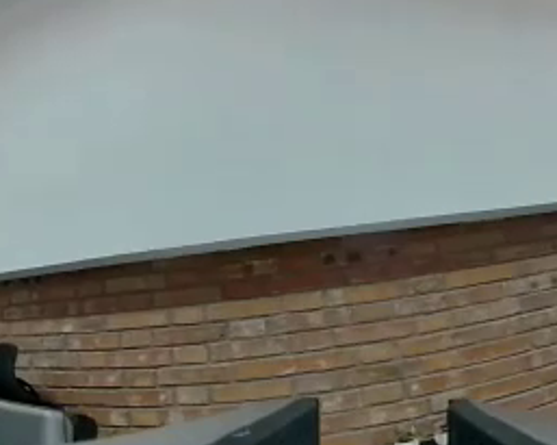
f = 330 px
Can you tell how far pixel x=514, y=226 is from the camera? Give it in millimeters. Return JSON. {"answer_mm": 879}
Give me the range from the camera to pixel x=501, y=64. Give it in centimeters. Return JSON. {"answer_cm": 94.1}
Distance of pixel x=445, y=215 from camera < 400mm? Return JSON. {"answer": false}
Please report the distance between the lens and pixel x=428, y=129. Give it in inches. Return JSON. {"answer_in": 35.5}
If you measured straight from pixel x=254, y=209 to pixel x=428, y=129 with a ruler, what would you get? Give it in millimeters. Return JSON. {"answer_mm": 566}
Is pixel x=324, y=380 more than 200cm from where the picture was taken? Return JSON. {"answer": false}
